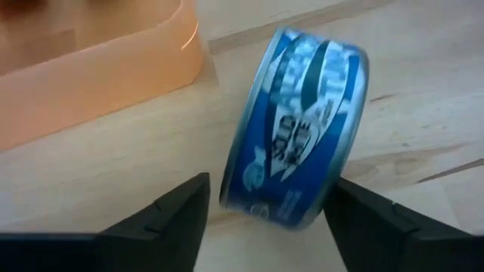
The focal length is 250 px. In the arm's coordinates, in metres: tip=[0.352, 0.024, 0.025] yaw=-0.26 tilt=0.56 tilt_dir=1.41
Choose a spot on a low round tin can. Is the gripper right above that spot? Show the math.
Low round tin can: pixel (296, 132)
Where the gripper would land: (266, 181)
Offset right in the picture ≈ 0.009 m
Offset up in the picture ≈ 0.014 m
Picture right, in the arm's axes = (cos(yaw), sin(yaw)) = (cos(-0.26), sin(-0.26)) = (0.966, -0.257)
Picture up, in the arm's axes = (-sin(yaw), cos(yaw)) = (0.257, 0.966)
Move = offset right * picture right + offset up * picture up = 0.009 * (0.966, -0.257) + 0.014 * (0.257, 0.966) = (0.012, 0.011) m
Goal = tip + move = (0.352, 0.024) + (0.012, 0.011) = (0.364, 0.035) m
Distance to move = sqrt(0.012^2 + 0.011^2) = 0.016 m
Lined up (within 0.02 m)? 0.016 < 0.02, so yes
